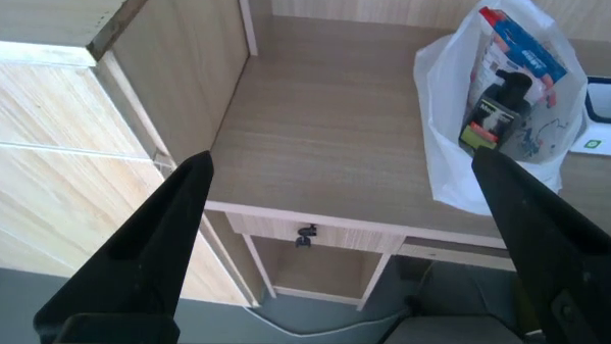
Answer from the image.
Is the drawer handle at x=305, y=235 in front of the bag at x=448, y=179, as seen from the camera?
nope
Give me the depth of point x=311, y=126. Report lengths in cm.
55
Tell me which of point x=233, y=242 and point x=96, y=316 sits nearer to the lens.
point x=96, y=316
which one closer to camera, point x=405, y=283 or point x=106, y=299?
point x=106, y=299
please estimate depth for point x=560, y=332
Report lengths in cm.
8
